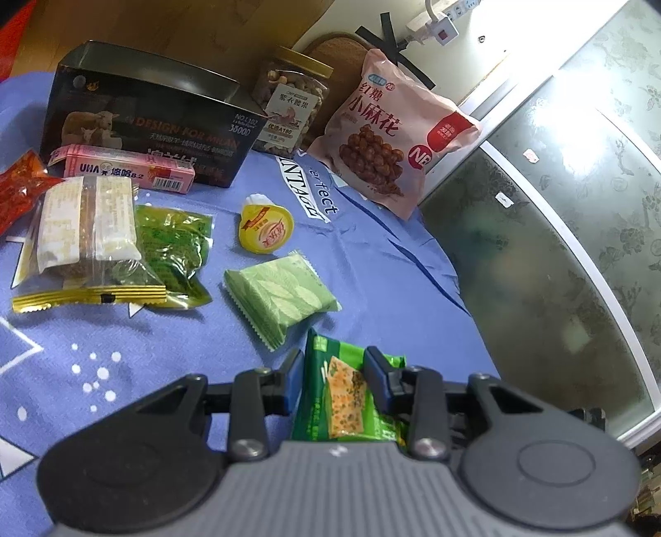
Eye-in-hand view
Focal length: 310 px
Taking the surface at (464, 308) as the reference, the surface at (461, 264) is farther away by 12.6 cm.
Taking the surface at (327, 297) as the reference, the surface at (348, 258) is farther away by 9.0 cm.
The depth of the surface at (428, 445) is 6.2 cm.
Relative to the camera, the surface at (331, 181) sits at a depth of 44.8 cm.
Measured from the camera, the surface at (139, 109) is 17.2 cm away.
